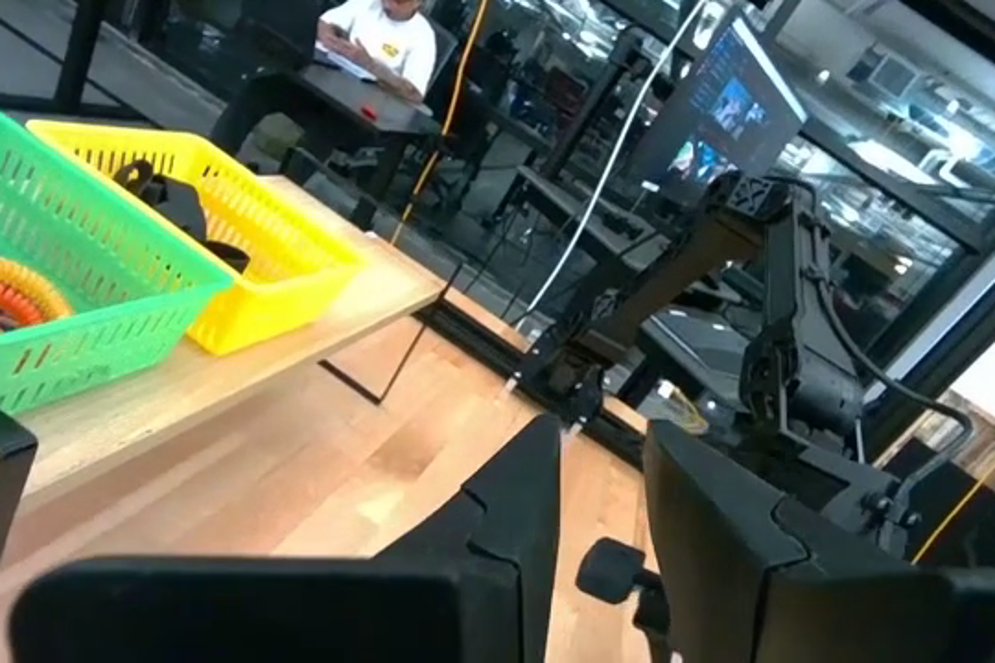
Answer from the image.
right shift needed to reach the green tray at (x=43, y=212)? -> No.
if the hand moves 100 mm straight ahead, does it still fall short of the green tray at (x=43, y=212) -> Yes.
